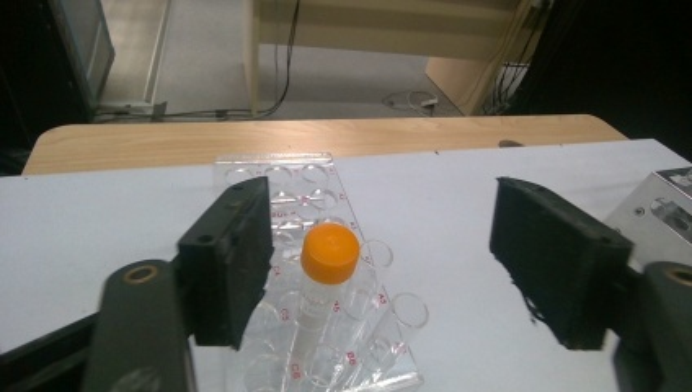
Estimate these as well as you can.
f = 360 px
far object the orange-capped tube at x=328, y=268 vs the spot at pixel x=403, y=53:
The spot at pixel x=403, y=53.
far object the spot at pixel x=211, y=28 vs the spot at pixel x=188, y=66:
The spot at pixel x=211, y=28.
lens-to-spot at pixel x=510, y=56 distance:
1.66 meters.
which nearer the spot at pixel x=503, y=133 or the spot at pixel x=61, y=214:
The spot at pixel x=61, y=214.
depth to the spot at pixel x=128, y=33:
1.96 meters.
